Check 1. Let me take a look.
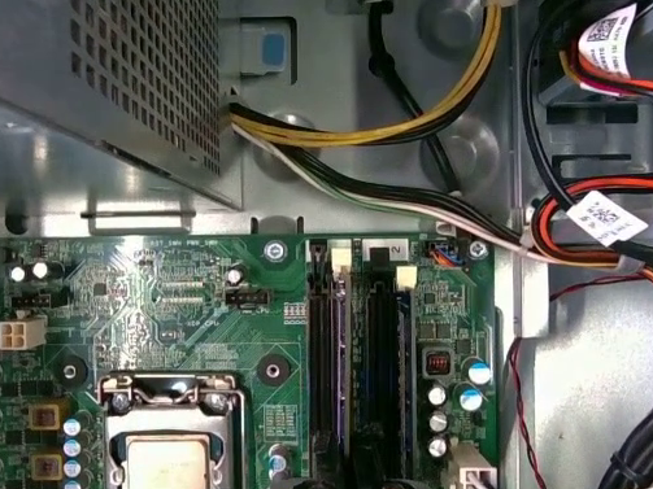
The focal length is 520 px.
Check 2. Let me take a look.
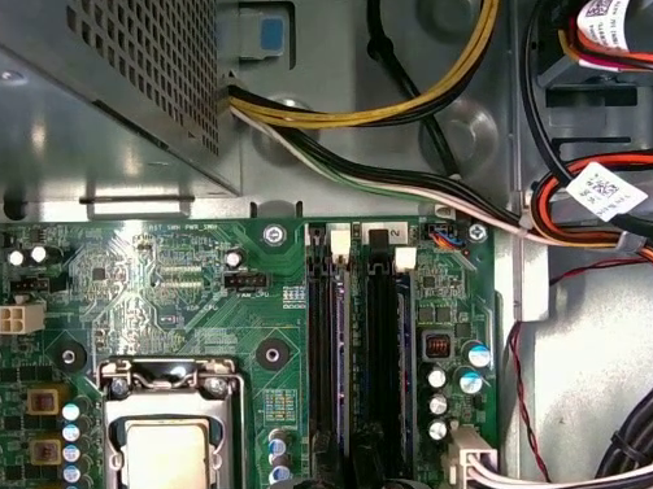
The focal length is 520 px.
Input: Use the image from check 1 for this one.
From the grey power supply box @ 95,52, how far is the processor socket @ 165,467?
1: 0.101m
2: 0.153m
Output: 2
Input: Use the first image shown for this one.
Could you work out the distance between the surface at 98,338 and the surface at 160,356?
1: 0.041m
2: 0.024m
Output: 2
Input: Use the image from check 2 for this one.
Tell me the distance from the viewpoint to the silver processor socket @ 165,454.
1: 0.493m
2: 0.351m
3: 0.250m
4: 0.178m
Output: 4
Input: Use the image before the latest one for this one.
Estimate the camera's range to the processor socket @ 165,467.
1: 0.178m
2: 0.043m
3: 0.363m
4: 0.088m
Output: 1
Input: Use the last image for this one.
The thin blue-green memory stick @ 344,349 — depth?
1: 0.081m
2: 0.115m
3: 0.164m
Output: 3
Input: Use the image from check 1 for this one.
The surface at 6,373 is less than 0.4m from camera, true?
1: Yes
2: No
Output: 1
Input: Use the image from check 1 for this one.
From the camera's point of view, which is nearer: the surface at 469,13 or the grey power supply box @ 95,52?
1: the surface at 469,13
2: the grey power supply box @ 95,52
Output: 2
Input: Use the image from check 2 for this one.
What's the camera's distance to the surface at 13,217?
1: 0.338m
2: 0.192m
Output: 2
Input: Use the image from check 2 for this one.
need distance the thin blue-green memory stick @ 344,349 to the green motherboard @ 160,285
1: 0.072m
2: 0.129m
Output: 1
